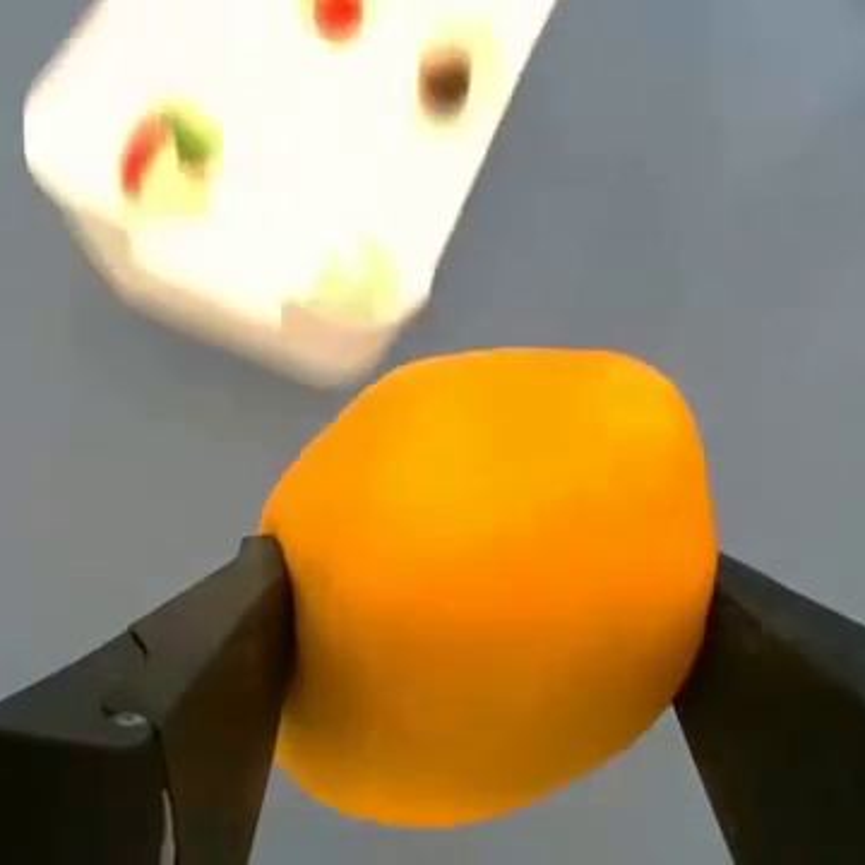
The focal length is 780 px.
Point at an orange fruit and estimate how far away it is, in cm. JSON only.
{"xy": [491, 508], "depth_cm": 8.2}
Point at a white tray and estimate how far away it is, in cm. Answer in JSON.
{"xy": [347, 171], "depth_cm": 34.4}
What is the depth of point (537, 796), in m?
0.095
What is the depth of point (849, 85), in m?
0.419
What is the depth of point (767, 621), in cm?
7.9
